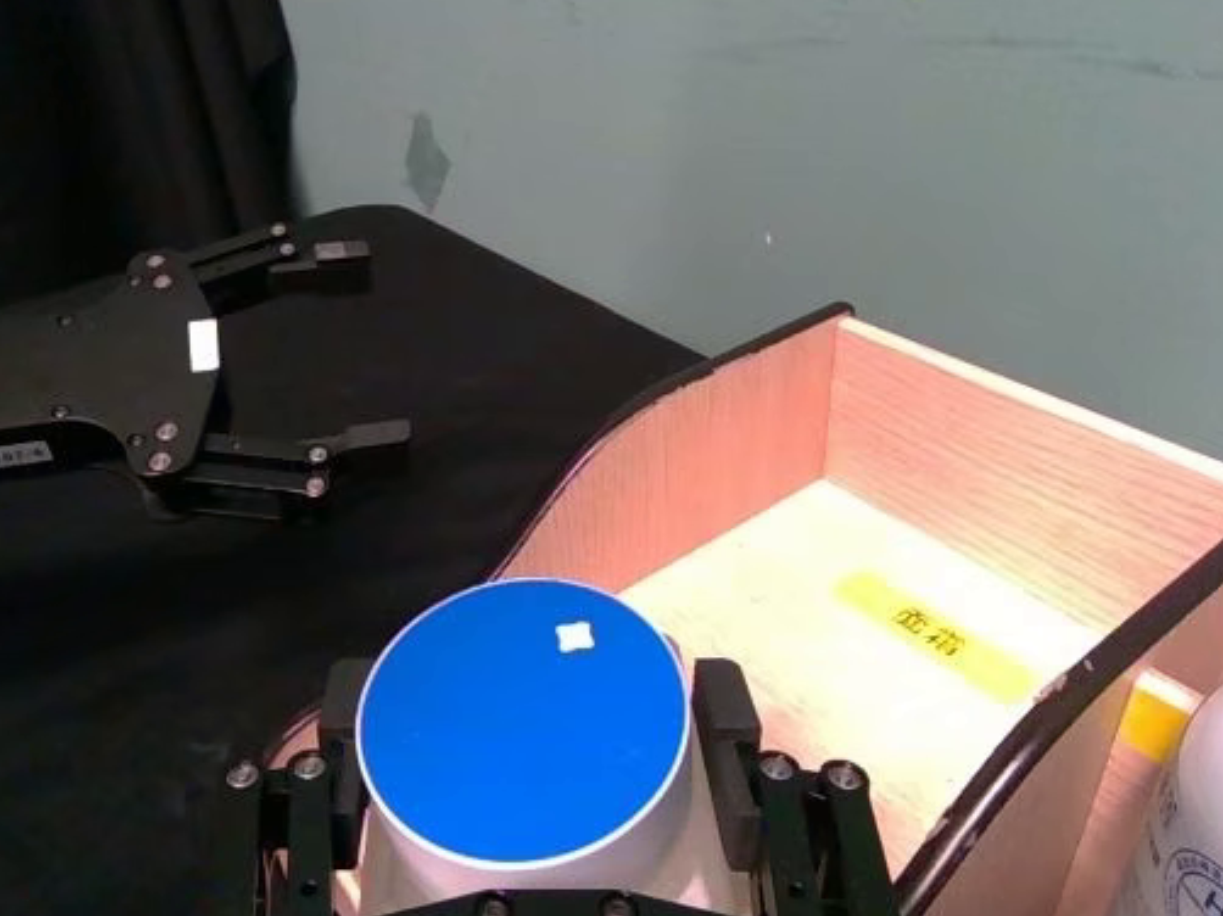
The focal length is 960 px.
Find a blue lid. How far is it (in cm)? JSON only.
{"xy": [522, 719], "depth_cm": 13.4}
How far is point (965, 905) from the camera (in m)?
0.159
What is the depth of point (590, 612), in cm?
14.6
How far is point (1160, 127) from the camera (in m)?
0.305
